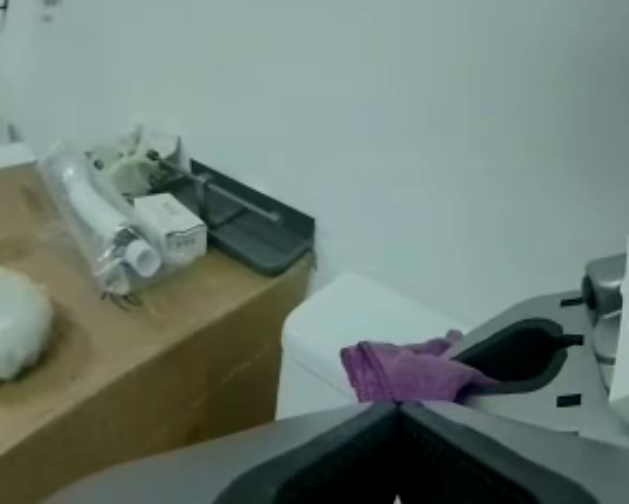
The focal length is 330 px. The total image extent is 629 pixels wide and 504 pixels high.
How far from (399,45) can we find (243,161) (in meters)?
0.318

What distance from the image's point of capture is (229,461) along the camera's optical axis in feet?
0.249

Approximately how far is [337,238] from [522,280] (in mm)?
266

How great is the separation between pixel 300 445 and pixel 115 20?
100.6 centimetres

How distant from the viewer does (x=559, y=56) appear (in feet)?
0.815

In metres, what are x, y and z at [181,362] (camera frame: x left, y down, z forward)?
(0.149, 0.120, 0.362)

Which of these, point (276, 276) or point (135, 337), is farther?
point (276, 276)

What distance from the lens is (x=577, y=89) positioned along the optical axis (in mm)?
249

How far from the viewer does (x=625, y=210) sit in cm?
25.3

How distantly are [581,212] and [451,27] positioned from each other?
25.8 centimetres

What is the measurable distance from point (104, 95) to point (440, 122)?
0.886 meters

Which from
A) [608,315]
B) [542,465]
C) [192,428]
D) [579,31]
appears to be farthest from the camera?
[192,428]

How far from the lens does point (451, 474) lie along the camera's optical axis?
0.238 ft

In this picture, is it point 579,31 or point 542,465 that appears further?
point 579,31

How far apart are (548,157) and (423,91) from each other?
16.5cm

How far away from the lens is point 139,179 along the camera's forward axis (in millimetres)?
571

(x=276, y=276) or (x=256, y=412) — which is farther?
(x=256, y=412)

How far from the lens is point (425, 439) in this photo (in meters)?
0.085

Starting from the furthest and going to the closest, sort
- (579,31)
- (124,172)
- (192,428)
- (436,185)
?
(124,172)
(192,428)
(436,185)
(579,31)

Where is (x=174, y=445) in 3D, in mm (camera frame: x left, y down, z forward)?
(197, 258, 419)

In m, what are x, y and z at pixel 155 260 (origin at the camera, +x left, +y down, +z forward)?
(0.193, 0.011, 0.400)

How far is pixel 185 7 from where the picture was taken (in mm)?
542

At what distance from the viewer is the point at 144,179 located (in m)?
0.579
